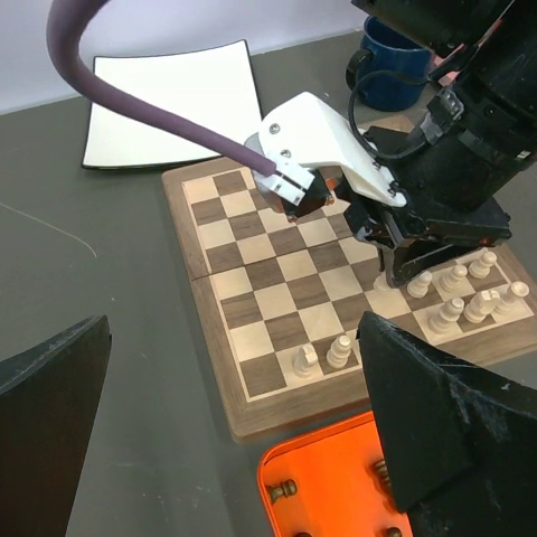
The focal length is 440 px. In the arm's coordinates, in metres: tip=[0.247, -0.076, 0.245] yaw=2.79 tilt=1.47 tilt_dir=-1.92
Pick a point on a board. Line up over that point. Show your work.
Board: at (280, 285)
Going straight down, the gripper lands at: (252, 460)
Offset right in the picture ≈ 0.027 m
Offset up in the picture ≈ 0.140 m
Picture right, in the arm's axes = (cos(yaw), sin(yaw)) = (cos(2.79), sin(2.79)) = (-0.939, 0.344)
Picture up, in the arm's axes = (-sin(yaw), cos(yaw)) = (-0.344, -0.939)
Move = offset right · picture right + offset up · picture up = 0.027 · (-0.939, 0.344) + 0.140 · (-0.344, -0.939) = (-0.074, -0.122) m
Target = tip + move = (0.247, -0.076) + (-0.074, -0.122) = (0.173, -0.198) m
Length of the move = √((-0.074)² + (-0.122)²) = 0.143 m
Lined up to begin with (within 0.02 m)? 0.143 ≥ 0.02, so no
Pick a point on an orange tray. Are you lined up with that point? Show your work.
Orange tray: at (339, 500)
Going straight down, the gripper lands at: (252, 460)
Offset right in the picture ≈ 0.063 m
Offset up in the picture ≈ -0.028 m
Picture right, in the arm's axes = (cos(yaw), sin(yaw)) = (cos(2.79), sin(2.79)) = (-0.939, 0.344)
Picture up, in the arm's axes = (-sin(yaw), cos(yaw)) = (-0.344, -0.939)
Move = offset right · picture right + offset up · picture up = 0.063 · (-0.939, 0.344) + (-0.028) · (-0.344, -0.939) = (-0.050, 0.048) m
Target = tip + move = (0.247, -0.076) + (-0.050, 0.048) = (0.197, -0.028) m
Length of the move = √((-0.050)² + 0.048²) = 0.069 m
Lined up (within 0.02 m)? 0.069 ≥ 0.02, so no
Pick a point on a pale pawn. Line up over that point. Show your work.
Pale pawn: at (449, 313)
Going straight down, the gripper lands at: (252, 460)
Offset right in the picture ≈ 0.154 m
Offset up in the picture ≈ 0.093 m
Picture right, in the arm's axes = (cos(yaw), sin(yaw)) = (cos(2.79), sin(2.79)) = (-0.939, 0.344)
Picture up, in the arm's axes = (-sin(yaw), cos(yaw)) = (-0.344, -0.939)
Move = offset right · picture right + offset up · picture up = 0.154 · (-0.939, 0.344) + 0.093 · (-0.344, -0.939) = (-0.177, -0.034) m
Target = tip + move = (0.247, -0.076) + (-0.177, -0.034) = (0.070, -0.110) m
Length of the move = √((-0.177)² + (-0.034)²) = 0.180 m
Lined up to begin with (within 0.02 m)? 0.180 ≥ 0.02, so no
